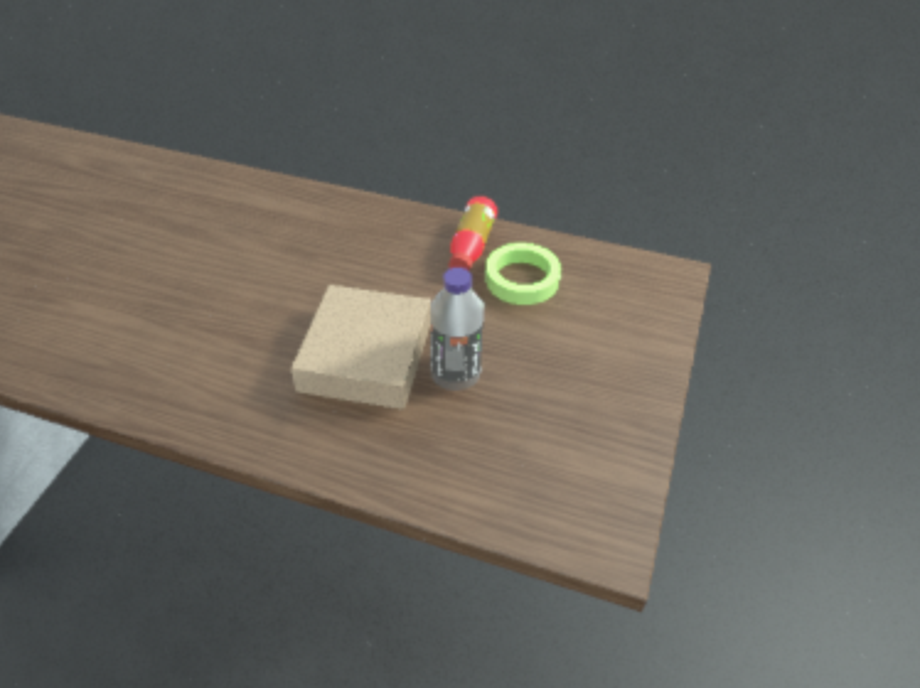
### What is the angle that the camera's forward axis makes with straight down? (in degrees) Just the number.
44

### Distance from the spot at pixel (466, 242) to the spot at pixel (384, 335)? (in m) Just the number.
0.212

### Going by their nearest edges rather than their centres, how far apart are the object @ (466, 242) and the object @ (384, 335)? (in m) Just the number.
0.095

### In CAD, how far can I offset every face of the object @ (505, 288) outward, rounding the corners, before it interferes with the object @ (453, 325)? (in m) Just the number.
0.116

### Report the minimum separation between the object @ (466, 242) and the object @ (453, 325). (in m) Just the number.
0.141

